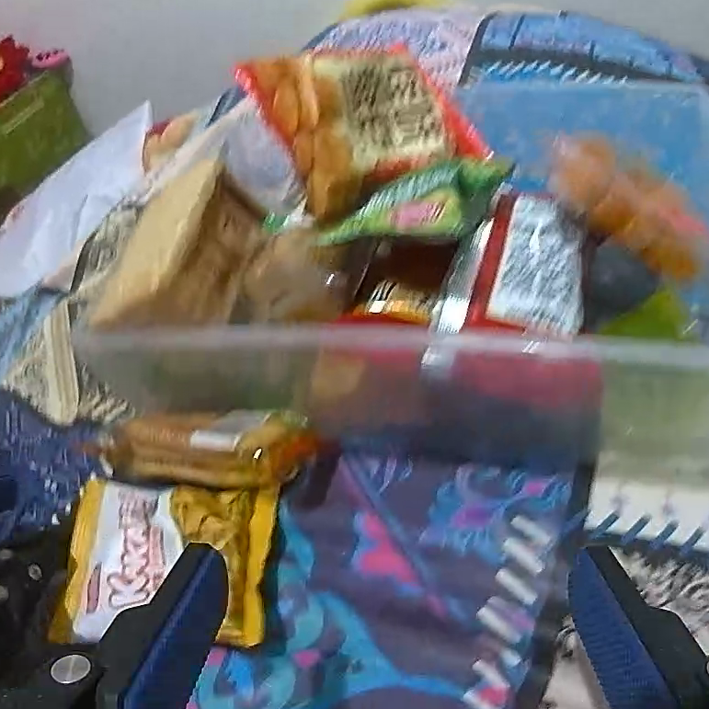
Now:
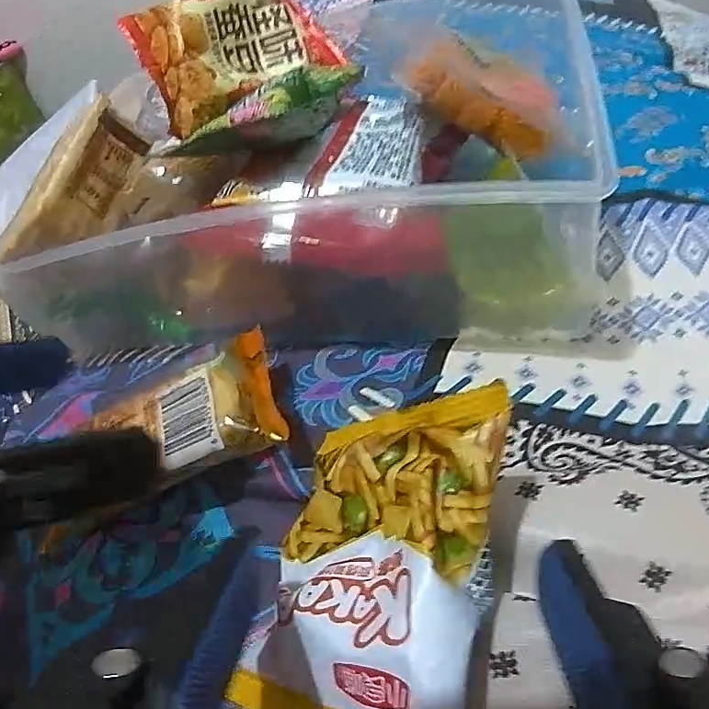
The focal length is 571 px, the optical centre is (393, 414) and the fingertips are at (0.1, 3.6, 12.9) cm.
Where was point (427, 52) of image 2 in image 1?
[588, 165]
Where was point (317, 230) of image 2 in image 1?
[491, 364]
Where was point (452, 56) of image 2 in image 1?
[612, 172]
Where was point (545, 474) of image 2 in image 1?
[695, 616]
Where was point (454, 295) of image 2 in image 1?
[597, 419]
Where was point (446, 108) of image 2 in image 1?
[603, 226]
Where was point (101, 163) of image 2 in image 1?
[219, 234]
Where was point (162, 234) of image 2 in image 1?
[311, 339]
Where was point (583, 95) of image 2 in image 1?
out of view
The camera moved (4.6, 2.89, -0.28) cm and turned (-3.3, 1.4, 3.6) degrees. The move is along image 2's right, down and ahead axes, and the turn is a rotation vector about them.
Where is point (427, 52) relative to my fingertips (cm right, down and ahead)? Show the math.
Match in image 1: (588, 165)
Lens distortion: too large to triangulate
Depth by eye ≈ 18.5 cm
Right of the camera ≈ 1.3 cm
Down from the camera ≈ -13.7 cm
Offset = (right, down, depth) - fingertips = (1.3, -13.7, 18.5) - (0.1, 3.6, 12.9) = (1.2, -17.3, 5.6) cm
Between the fingers? no
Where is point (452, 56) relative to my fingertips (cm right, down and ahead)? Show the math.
Match in image 1: (612, 172)
Lens distortion: too large to triangulate
Depth by eye ≈ 18.1 cm
Right of the camera ≈ 2.2 cm
Down from the camera ≈ -13.3 cm
Offset = (right, down, depth) - fingertips = (2.2, -13.3, 18.1) - (0.1, 3.6, 12.9) = (2.1, -16.9, 5.2) cm
Between the fingers? no
